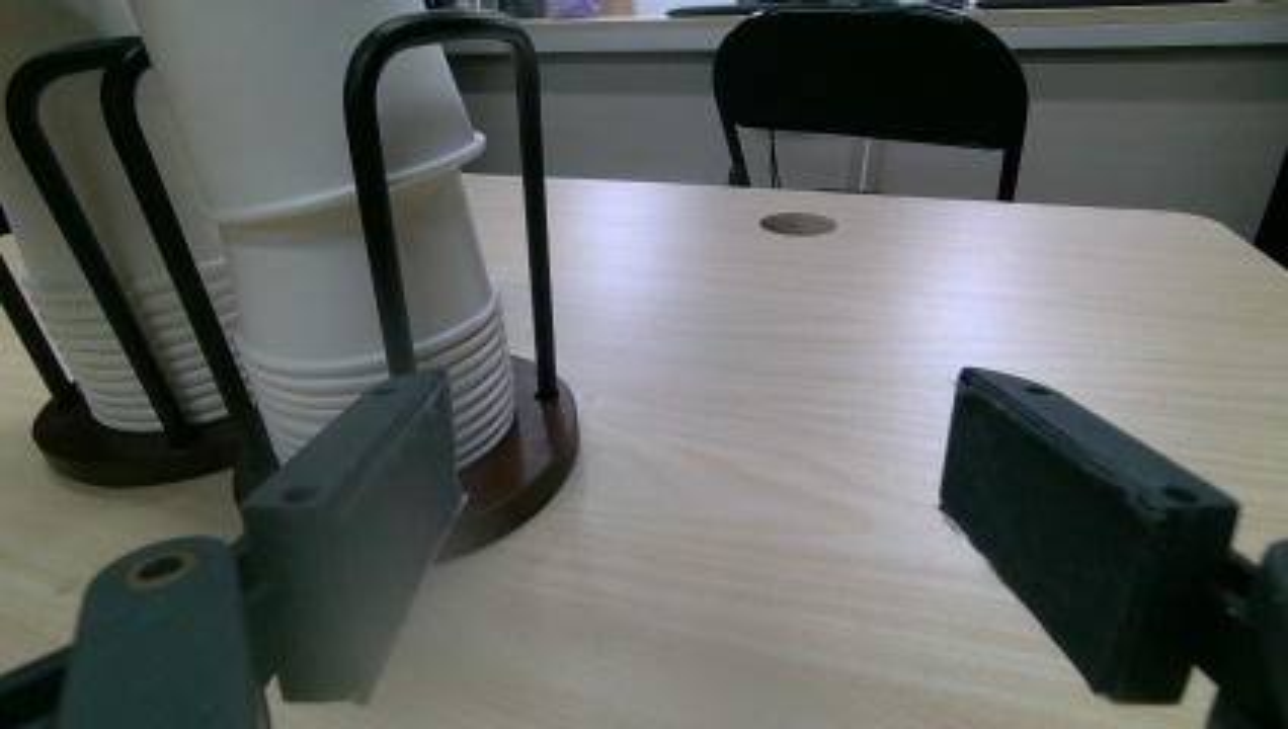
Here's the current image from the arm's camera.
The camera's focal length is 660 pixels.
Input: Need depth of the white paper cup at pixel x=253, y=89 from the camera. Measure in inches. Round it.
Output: 6 inches.
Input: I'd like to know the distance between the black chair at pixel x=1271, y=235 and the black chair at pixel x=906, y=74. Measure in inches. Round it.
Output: 27 inches.
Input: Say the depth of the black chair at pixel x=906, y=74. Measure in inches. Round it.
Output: 33 inches.
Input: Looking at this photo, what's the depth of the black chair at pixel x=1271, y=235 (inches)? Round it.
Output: 41 inches.
